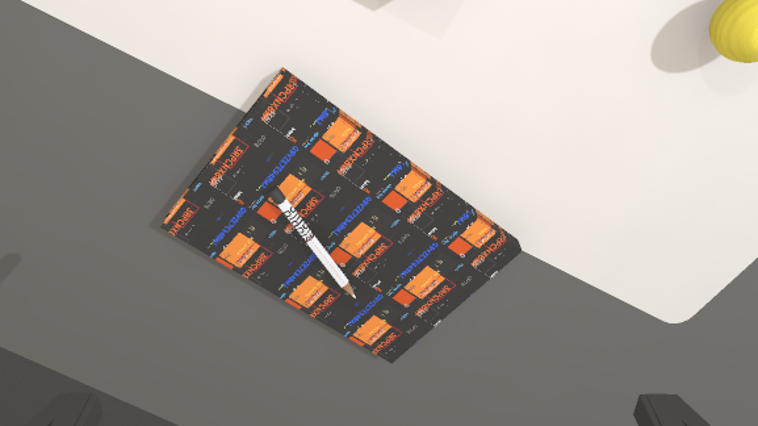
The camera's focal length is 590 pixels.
(1) gripper to the book: go left or go right?
Solution: Hmm, left.
(2) Is the pencil beyond where the jaws end up after a 7 inches advance along their pointing direction? Yes or no?
Solution: Yes.
(3) Does the end effector need a leftward or rightward shift to align with the spot at pixel (653, 57)?
Solution: That's right.
